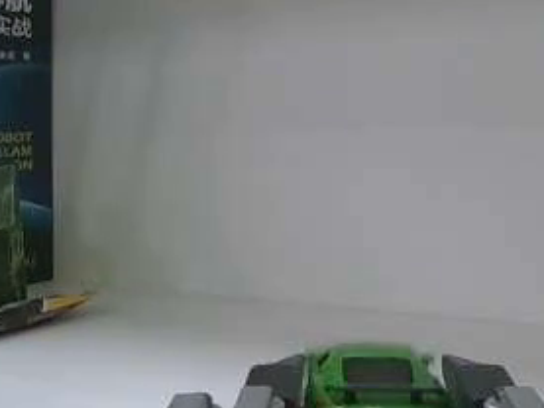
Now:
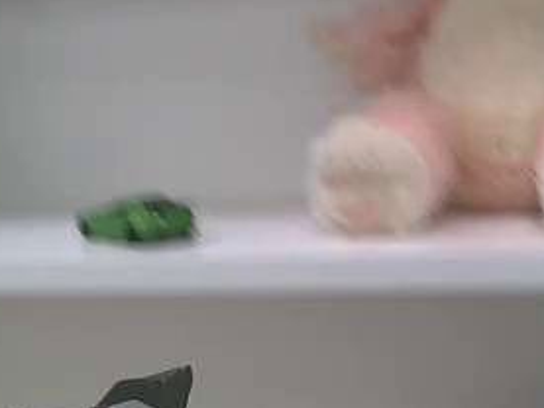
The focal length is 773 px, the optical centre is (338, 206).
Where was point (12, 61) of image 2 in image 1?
[215, 96]
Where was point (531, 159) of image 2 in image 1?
out of view
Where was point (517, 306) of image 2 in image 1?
out of view
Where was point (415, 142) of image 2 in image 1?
out of view
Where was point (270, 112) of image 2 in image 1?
out of view
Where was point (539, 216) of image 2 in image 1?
out of view
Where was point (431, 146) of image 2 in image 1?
out of view
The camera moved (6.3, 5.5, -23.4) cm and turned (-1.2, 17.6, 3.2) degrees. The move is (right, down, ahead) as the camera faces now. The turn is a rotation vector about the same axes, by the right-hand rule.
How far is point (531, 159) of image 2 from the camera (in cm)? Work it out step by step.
Same point in image 1: out of view, so can't triangulate
Depth by eye ≈ 42.7 cm
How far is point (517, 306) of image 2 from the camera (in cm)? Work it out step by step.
Same point in image 1: out of view, so can't triangulate
Depth by eye ≈ 59.4 cm
